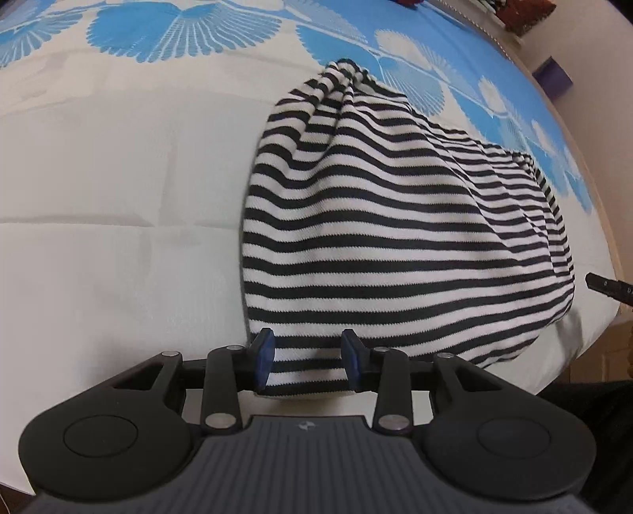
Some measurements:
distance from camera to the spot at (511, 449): 42 mm.
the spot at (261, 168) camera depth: 193 mm.
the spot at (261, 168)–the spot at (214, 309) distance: 99 mm.
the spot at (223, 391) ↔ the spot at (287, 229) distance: 130 mm.
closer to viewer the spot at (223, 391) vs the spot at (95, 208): The spot at (223, 391).
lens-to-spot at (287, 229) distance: 189 mm.
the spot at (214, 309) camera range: 178 mm.
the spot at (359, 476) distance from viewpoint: 44 mm.
